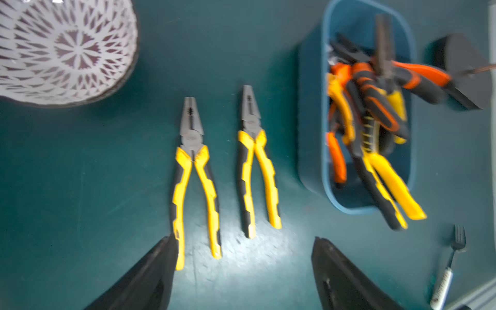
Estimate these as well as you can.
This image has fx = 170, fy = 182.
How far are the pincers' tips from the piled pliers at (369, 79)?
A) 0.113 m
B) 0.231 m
B
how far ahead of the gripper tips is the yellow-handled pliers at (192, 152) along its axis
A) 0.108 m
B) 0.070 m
A
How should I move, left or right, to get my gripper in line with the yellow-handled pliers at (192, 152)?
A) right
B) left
B
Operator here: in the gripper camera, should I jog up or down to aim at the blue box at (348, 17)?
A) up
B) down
A
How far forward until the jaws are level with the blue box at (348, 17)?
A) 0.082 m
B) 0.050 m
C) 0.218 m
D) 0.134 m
C
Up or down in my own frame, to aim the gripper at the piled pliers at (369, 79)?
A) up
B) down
A
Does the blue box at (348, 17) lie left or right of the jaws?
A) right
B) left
A
